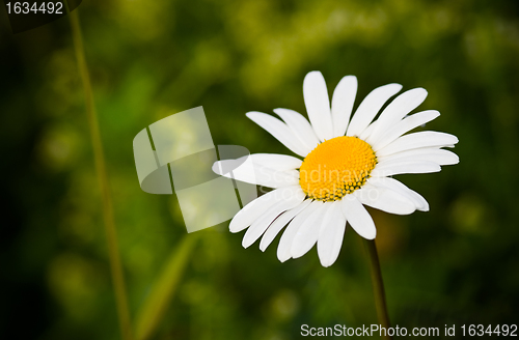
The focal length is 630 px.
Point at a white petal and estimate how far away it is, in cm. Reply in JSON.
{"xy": [255, 173], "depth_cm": 13.3}
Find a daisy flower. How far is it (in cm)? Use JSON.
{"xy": [335, 167], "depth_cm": 12.2}
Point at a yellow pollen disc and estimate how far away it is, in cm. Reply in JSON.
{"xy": [336, 168], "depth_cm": 12.1}
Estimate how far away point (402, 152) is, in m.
0.118
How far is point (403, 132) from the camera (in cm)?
12.0
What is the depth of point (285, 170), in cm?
13.3
